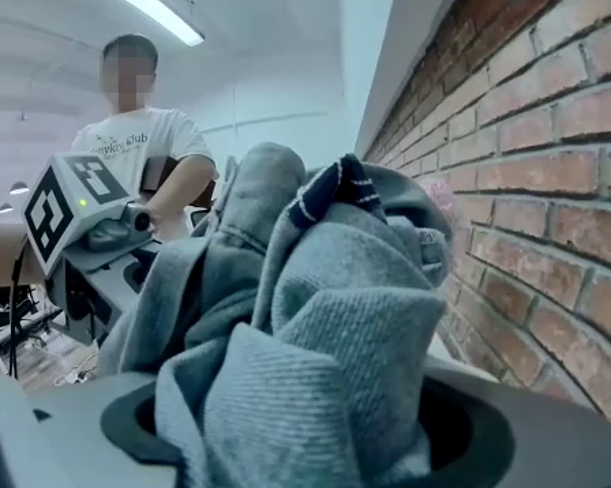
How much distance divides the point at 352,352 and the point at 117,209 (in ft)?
0.658

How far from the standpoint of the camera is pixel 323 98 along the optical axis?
2.307 metres

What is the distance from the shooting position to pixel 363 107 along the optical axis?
83.8 cm

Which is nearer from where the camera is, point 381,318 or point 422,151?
point 381,318

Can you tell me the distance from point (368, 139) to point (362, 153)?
425 millimetres

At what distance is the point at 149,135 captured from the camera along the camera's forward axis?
50.0 cm

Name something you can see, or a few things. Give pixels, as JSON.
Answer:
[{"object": "strip light", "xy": [154, 6]}]

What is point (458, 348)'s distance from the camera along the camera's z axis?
33.0cm

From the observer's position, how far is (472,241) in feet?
1.100

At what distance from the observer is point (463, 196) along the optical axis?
1.216ft

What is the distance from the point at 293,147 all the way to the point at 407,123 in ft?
6.708

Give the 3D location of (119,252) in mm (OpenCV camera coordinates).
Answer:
(-156, 4, 137)

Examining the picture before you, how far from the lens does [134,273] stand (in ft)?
0.459

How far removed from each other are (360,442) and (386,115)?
3.856ft

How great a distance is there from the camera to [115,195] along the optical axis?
0.455ft

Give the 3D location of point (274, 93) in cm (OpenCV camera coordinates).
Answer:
(-38.4, -195.6, 237.3)

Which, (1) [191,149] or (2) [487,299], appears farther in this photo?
(1) [191,149]

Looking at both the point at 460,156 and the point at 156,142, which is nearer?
the point at 460,156
